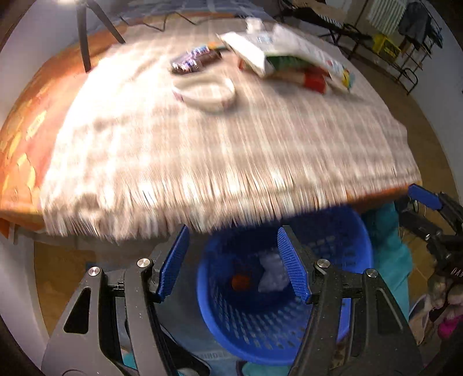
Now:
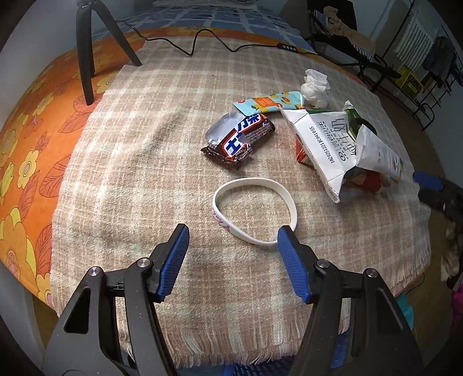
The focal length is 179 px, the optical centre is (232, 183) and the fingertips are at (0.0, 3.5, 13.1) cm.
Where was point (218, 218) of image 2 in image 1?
[175, 95]
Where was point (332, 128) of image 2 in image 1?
[256, 38]
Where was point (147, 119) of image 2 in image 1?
[131, 65]
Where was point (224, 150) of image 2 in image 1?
[182, 67]
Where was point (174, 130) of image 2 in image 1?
[150, 66]
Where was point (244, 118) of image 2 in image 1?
[196, 50]
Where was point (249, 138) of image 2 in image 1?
[200, 58]
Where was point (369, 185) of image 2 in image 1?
[314, 86]
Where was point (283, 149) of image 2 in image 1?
[228, 65]
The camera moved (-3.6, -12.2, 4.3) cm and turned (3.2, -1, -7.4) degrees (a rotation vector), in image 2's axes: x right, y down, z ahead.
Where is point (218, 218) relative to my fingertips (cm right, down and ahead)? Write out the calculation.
Match in image 1: (175, 95)
Lens distortion: too large to triangulate
Estimated depth ≈ 13.8 cm
Right of the camera = (x - centre x) * depth / focal length = (218 - 232) * 13.8 / 179 = -1.1 cm
Down from the camera = (y - centre y) * depth / focal length = (218 - 183) * 13.8 / 179 = 2.7 cm
Offset = (right, down, depth) - fingertips = (-1.1, 2.7, 13.8) - (0.0, 3.5, 13.1) = (-1.1, -0.8, 0.7) cm
Between the fingers? maybe
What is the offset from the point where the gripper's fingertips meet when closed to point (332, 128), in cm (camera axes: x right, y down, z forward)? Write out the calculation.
Match in image 1: (256, 38)
Lens distortion: too large to triangulate
Estimated depth ≈ 15.1 cm
Right of the camera ≈ 9.9 cm
Down from the camera ≈ -5.4 cm
Offset = (right, down, depth) - fingertips = (9.9, -5.4, 15.1) - (0.0, 3.5, 13.1) = (9.9, -8.9, 2.0) cm
Between the fingers? no
